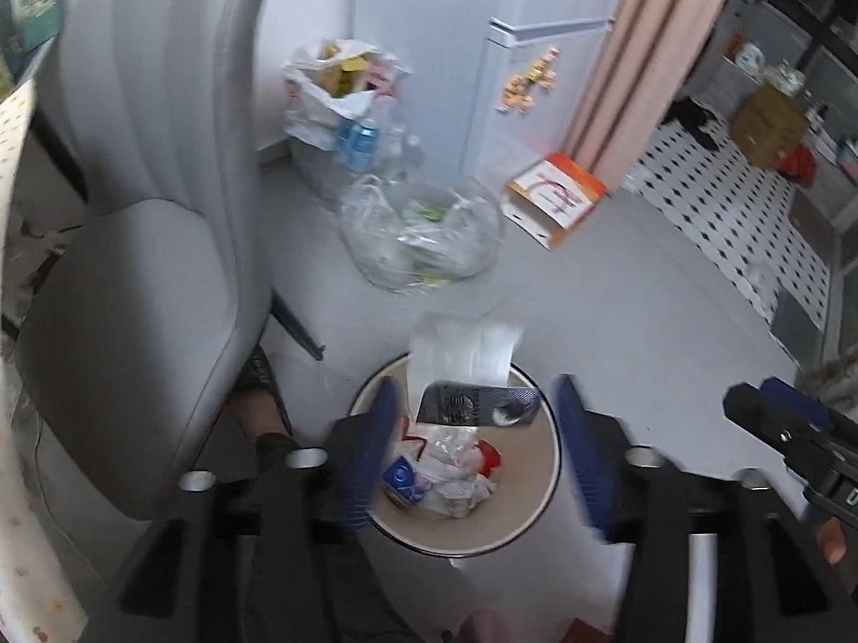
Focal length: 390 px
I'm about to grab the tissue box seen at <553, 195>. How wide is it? 9 inches
